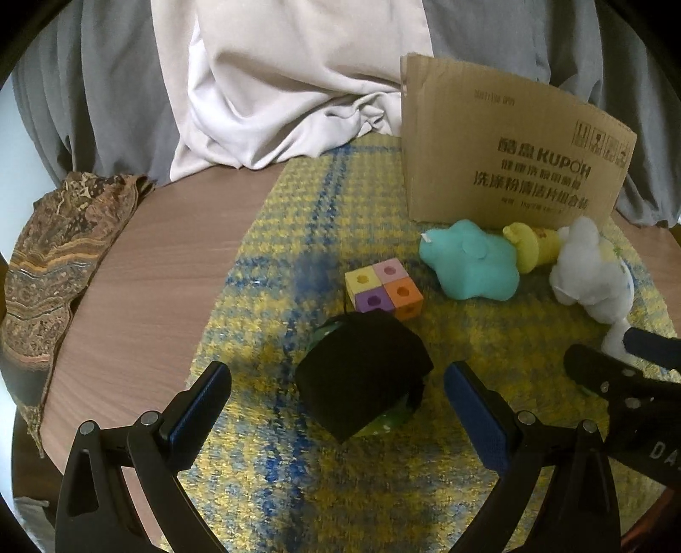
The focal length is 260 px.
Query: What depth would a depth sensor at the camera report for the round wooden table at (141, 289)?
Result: 0.23 meters
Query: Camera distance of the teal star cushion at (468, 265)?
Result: 0.17 meters
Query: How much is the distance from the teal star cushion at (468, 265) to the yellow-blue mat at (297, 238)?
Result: 0.15 meters
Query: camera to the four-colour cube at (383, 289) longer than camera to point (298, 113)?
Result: Nope
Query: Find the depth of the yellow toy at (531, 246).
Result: 0.16 meters
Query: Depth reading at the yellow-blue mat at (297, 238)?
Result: 0.24 meters
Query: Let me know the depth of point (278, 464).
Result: 0.12 meters
